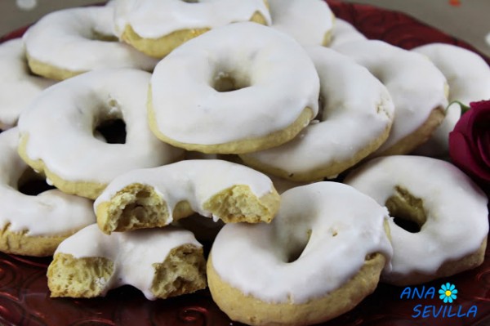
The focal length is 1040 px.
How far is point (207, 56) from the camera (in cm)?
50.6
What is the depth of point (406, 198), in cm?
50.2
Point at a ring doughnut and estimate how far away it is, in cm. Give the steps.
Position in the image: (185, 195)
Edges: (95, 202), (273, 189)
Size in the image = sqrt((273 - 95)**2 + (202 - 189)**2) = 178 px
Actual size ~ 7.8 cm
Depth = focal length * actual size / size in the image = 1040 * 7.8 / 178 = 45.6 cm
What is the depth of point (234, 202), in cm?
45.6
